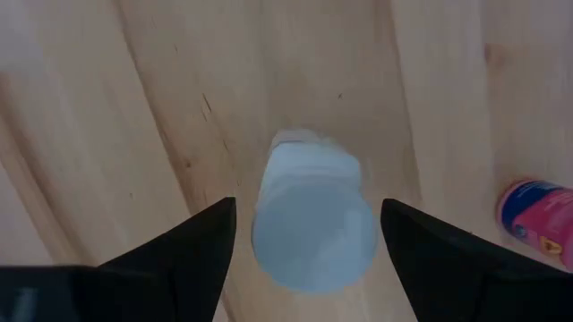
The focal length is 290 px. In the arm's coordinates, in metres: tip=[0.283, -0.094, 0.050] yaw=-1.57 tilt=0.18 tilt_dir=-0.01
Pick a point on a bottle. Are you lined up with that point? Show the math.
Bottle: pixel (315, 227)
Where the gripper would land: (315, 213)
Gap right in the image ≈ -0.001 m
Gap up in the image ≈ 0.003 m
Image right, in the arm's axes = (cos(yaw), sin(yaw)) = (cos(-1.57), sin(-1.57)) = (0.001, -1.000)
Image up, in the arm's axes = (-sin(yaw), cos(yaw)) = (1.000, 0.001)
Move = gap right × image right + gap up × image up = -0.001 × (0.001, -1.000) + 0.003 × (1.000, 0.001) = (0.003, 0.001) m
Target = tip + move = (0.283, -0.094) + (0.003, 0.001) = (0.286, -0.093) m
Distance to move = √(0.003² + 0.001²) = 0.003 m
Lined up (within 0.02 m)? 0.003 < 0.02, so yes
